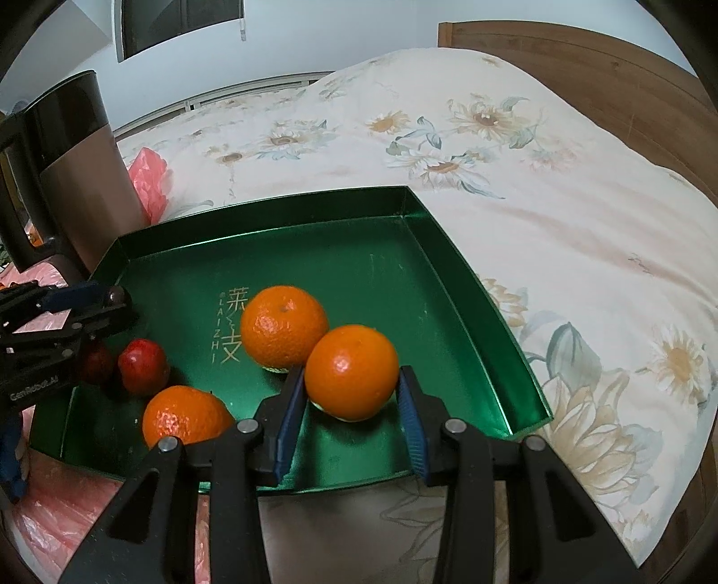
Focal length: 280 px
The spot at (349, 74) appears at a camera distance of 27.0 inches.
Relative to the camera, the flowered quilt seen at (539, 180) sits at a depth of 11.2 inches.
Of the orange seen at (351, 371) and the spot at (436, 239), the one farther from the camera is the spot at (436, 239).
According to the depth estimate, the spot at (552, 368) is 5.1 inches from the camera.
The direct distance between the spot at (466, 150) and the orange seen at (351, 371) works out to 15.8 inches.
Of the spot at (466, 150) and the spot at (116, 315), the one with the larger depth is the spot at (466, 150).
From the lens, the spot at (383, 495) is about 4.0 inches away.
